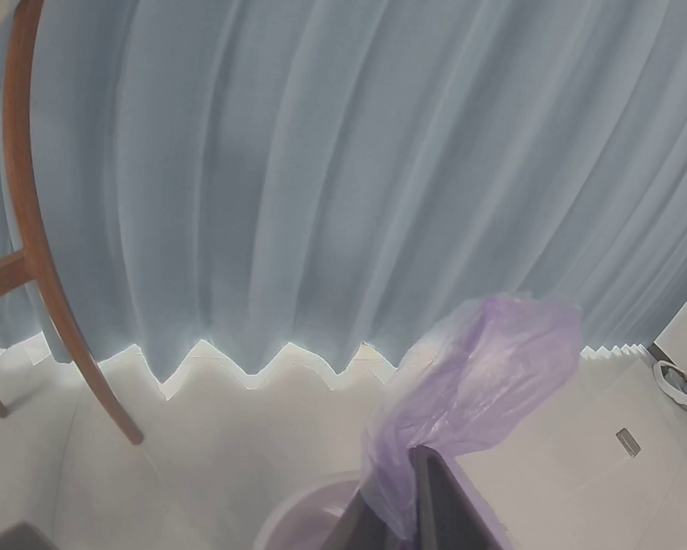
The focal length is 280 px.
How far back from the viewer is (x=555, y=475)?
1.586 ft

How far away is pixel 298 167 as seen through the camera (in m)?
0.42

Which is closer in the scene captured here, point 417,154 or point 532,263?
point 417,154

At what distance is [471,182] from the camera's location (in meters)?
0.47

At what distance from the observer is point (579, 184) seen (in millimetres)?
462

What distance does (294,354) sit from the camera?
693mm

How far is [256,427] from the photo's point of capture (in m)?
0.51

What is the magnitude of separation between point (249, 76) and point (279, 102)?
7.2 cm

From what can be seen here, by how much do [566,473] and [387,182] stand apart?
2.829 ft

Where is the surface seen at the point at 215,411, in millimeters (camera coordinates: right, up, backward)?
(-269, -264, -516)

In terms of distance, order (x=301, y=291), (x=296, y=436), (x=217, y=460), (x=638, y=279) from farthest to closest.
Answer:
(x=638, y=279) → (x=301, y=291) → (x=296, y=436) → (x=217, y=460)

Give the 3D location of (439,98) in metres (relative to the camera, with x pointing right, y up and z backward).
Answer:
(0.125, 0.257, -0.354)

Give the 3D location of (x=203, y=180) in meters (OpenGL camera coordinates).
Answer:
(-0.236, 0.158, -0.449)

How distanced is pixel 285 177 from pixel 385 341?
0.46 metres

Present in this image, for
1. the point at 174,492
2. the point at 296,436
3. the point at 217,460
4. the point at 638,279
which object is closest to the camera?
the point at 174,492

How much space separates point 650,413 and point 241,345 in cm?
172.1

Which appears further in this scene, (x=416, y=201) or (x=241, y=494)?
(x=416, y=201)

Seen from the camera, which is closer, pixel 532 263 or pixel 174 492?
pixel 174 492

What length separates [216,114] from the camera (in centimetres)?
39.4

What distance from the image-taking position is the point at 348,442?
519mm

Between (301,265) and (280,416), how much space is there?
12.35 inches

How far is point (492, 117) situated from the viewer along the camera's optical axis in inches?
16.36

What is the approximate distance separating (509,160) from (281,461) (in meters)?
0.69
